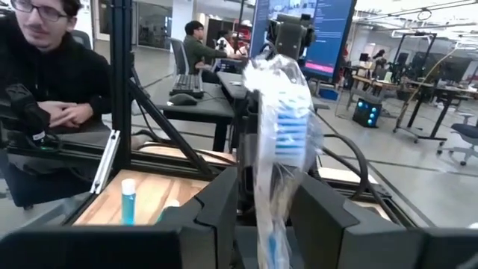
**How far is the small blue tube near (128, 187) displaced sideways from the gripper fingers? No need to be exact.**
Measured left/right from the fingertips, the small blue tube near (128, 187) sits 21 cm left.

**Along the line the hand is pointing, how far ahead of the fingertips does the small blue tube near (128, 187) lie? No need to be exact.**
The axial distance from the jaws to the small blue tube near (128, 187) is 28 cm.

**I'm the arm. In my wrist camera, how far is the small blue tube near (128, 187) above or below where I'm pointing? No need to be exact.**
From the hand camera's perspective, the small blue tube near (128, 187) is offset from the gripper centerline by 18 cm down.

